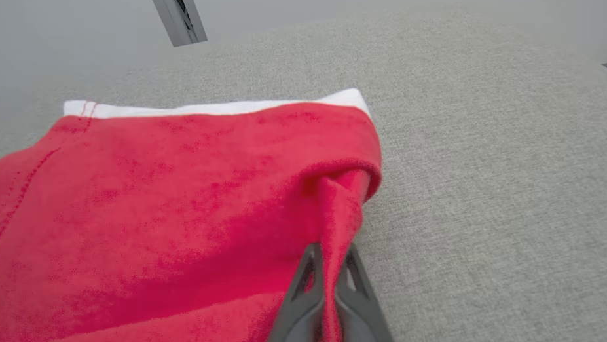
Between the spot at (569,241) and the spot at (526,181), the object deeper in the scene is the spot at (526,181).
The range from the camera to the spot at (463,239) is 0.139 m.
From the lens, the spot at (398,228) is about 0.148 m away.
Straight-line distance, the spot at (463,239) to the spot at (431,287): 0.030 m.
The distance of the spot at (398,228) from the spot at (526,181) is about 0.074 m.
